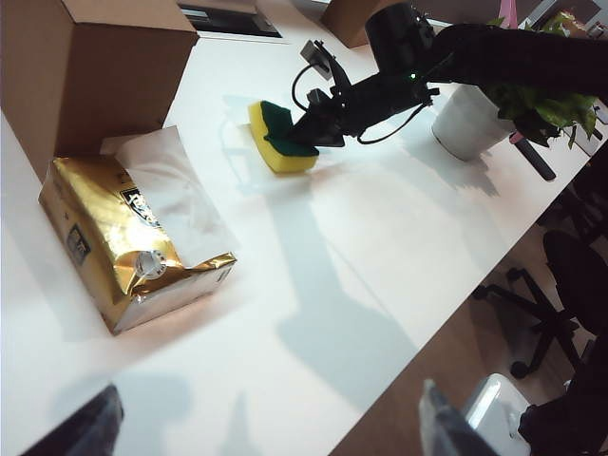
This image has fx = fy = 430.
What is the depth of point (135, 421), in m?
0.31
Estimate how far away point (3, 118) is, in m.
0.40
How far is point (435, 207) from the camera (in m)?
0.75
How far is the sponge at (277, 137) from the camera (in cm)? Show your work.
Physical span ≈ 10.6 cm
Edge pixels: (254, 103), (301, 170)
Span in pixels = √((301 - 254)² + (170 - 103)²) = 82 px
Depth = focal length · physical span / span in pixels = 430 · 10.6 / 82 = 55.6 cm
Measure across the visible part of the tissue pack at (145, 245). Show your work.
Physical span ≈ 14.1 cm
Edge pixels: (97, 156), (179, 307)
Span in pixels = √((179 - 97)² + (307 - 156)²) = 172 px
